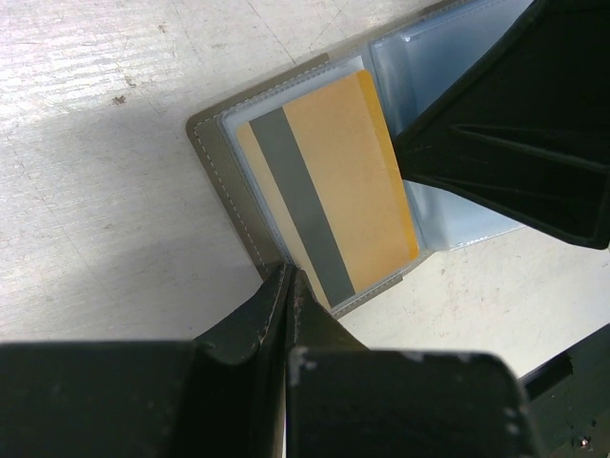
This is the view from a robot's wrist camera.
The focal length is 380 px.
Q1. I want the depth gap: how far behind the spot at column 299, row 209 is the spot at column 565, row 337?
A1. About 12.3 cm.

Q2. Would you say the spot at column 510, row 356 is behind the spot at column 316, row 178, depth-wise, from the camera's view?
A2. Yes.

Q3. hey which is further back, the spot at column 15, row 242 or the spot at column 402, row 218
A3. The spot at column 402, row 218.

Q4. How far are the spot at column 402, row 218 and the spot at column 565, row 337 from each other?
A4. About 20.0 cm.

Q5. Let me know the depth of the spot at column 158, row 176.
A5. About 12.5 cm.

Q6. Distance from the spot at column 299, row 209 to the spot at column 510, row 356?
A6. About 19.1 cm.

